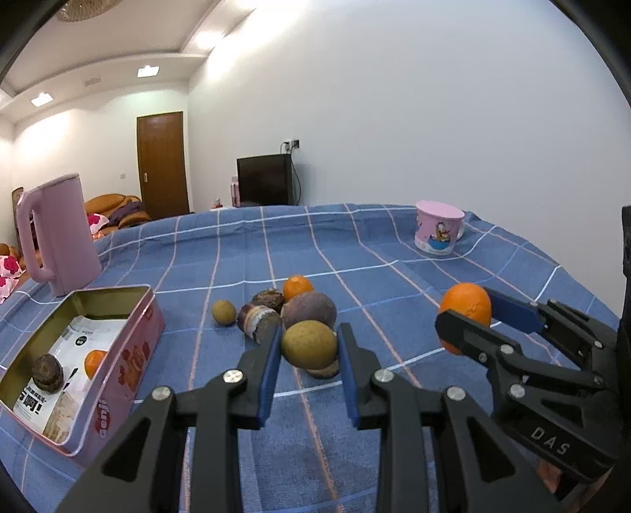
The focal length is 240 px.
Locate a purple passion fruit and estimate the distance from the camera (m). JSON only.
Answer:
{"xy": [310, 310], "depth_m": 0.200}

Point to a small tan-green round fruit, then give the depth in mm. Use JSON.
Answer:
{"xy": [310, 344], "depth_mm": 105}

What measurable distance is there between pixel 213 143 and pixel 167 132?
1519 millimetres

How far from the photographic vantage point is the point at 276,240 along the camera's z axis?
17.47 inches

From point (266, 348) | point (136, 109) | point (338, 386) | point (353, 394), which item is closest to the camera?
point (353, 394)

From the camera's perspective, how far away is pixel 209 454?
1.73 inches

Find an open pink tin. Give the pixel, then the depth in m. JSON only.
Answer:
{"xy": [130, 355], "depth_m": 0.155}

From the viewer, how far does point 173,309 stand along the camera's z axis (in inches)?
10.29

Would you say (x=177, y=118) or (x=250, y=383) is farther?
(x=177, y=118)

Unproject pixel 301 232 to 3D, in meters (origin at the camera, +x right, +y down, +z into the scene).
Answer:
(-0.013, -0.072, 0.458)

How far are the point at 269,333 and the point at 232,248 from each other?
0.344m

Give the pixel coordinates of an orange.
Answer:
[94,362]

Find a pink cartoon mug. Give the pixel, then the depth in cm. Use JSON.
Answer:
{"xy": [438, 231], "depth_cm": 39.5}

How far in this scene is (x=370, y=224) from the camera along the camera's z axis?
0.480m

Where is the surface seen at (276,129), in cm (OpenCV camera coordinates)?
(-26.4, -115.2, 173.4)

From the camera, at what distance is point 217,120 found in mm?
2489

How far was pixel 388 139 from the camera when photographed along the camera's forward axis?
1.091 meters

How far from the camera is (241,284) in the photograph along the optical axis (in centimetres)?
32.1

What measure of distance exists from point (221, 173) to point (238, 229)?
2.783m

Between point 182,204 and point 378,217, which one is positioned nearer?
point 378,217

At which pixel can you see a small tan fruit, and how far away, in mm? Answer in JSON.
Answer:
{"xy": [223, 312], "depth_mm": 234}

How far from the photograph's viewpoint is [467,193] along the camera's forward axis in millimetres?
873

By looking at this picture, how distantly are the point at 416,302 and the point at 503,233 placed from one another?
30.6 centimetres
